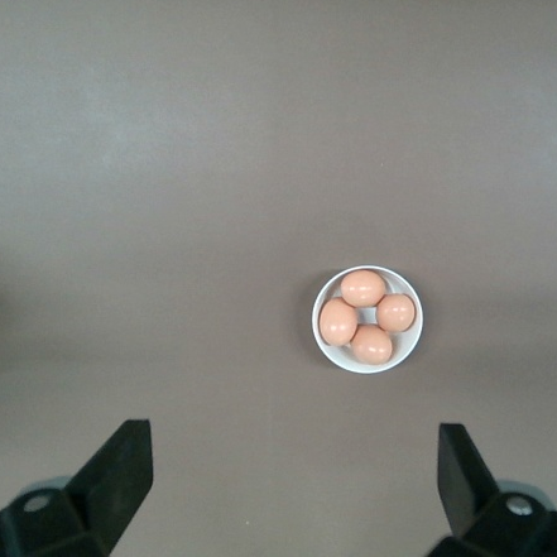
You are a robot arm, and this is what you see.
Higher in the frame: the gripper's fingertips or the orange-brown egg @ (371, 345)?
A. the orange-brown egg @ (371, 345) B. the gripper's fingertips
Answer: A
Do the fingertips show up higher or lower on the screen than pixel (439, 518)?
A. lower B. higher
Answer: B
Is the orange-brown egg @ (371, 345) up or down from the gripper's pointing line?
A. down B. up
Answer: A
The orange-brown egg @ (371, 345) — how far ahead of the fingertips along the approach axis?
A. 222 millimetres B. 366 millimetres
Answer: B
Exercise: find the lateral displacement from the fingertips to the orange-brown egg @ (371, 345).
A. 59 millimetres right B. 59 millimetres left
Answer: A
